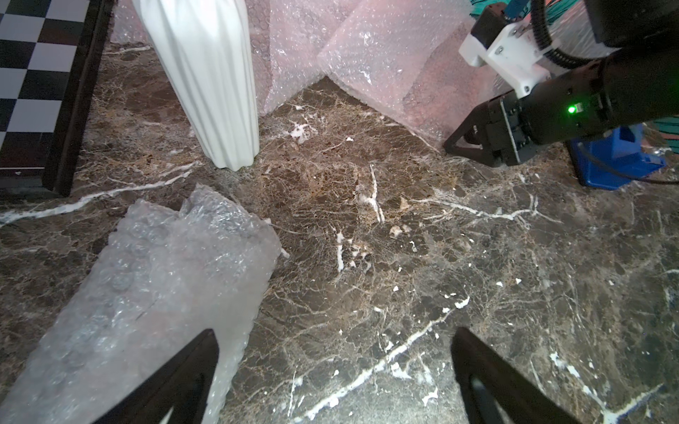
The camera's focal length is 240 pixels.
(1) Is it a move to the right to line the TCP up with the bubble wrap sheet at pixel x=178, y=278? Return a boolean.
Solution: False
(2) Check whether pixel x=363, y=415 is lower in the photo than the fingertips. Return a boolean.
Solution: True
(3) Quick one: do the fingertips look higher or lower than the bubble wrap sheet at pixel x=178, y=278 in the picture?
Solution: Lower
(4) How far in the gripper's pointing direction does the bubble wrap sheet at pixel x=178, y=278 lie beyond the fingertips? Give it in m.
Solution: 0.048
